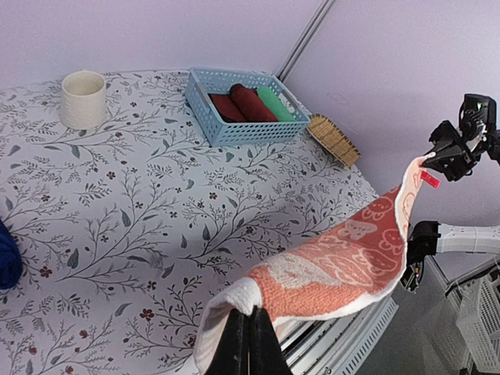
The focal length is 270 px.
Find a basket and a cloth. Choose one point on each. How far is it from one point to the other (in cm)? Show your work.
Basket: at (271, 130), depth ≈ 63.9 cm
Cloth: at (245, 99), depth ≈ 68.6 cm
Offset across the image ≈ 11.4 cm
Depth offset = 68.6 - 63.9 = 4.7 cm
Total distance = sqrt(offset across the image^2 + depth offset^2) = sqrt(11.4^2 + 4.7^2) = 12.3 cm
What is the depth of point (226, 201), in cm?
51.9
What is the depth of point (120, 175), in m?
0.446
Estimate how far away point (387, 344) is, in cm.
46.4
